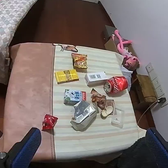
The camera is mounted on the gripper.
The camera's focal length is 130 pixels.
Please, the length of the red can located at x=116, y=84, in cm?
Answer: I'd say 11.9 centimetres.
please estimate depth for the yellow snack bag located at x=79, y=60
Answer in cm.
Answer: 60.6 centimetres.
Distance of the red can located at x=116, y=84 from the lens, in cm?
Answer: Roughly 56.0 centimetres.
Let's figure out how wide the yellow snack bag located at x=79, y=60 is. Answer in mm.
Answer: Best guess: 70 millimetres.
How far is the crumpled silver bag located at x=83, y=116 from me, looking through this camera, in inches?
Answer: The depth is 17.6 inches.
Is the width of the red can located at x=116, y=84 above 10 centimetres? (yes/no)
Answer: no
